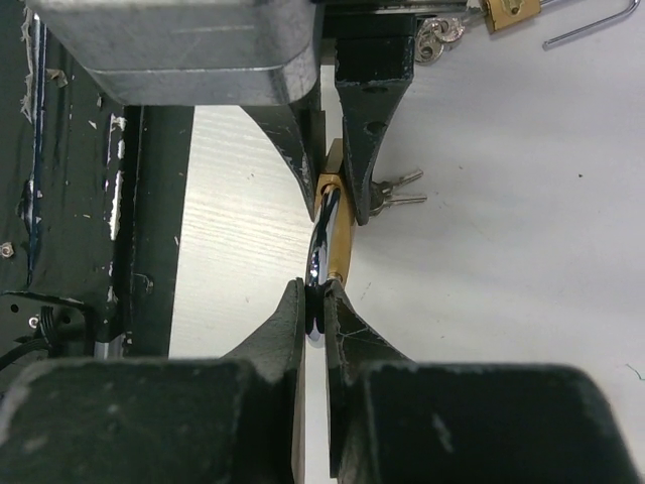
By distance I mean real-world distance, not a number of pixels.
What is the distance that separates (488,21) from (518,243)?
5.16 inches

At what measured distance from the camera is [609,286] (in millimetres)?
240

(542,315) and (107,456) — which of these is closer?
(107,456)

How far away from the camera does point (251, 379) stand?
34mm

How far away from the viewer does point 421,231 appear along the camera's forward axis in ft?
0.814

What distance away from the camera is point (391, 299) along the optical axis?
257 millimetres

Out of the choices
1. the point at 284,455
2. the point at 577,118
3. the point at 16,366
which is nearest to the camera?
the point at 284,455

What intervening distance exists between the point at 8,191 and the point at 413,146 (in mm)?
276

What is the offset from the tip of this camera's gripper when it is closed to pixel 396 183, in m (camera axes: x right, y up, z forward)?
(0.048, 0.054, 0.094)

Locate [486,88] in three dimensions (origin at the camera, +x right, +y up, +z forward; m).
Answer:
(0.097, 0.092, 0.231)

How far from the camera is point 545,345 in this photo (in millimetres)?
250

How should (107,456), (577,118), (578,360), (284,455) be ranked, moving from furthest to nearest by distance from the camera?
(578,360)
(577,118)
(284,455)
(107,456)

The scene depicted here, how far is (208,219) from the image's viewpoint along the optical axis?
263 millimetres

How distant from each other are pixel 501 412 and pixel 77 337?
31.5 centimetres

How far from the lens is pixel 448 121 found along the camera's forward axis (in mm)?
236

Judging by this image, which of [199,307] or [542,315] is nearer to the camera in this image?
[542,315]

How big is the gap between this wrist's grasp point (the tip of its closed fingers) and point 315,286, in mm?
16

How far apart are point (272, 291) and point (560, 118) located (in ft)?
0.678

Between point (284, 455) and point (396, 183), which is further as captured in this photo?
point (396, 183)

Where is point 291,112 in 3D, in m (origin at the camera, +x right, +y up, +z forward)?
(-0.011, 0.046, 0.138)

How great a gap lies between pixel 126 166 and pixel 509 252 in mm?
257

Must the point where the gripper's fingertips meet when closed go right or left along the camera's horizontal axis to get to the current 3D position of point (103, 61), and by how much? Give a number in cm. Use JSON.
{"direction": "left", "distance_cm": 3.4}

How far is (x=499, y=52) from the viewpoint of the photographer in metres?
0.227

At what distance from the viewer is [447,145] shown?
0.239 m

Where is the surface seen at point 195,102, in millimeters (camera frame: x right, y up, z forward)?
(-24, 26, 72)

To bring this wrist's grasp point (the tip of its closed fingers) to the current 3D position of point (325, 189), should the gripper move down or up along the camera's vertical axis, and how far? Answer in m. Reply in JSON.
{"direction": "up", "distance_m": 0.041}

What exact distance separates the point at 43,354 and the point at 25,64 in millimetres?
200
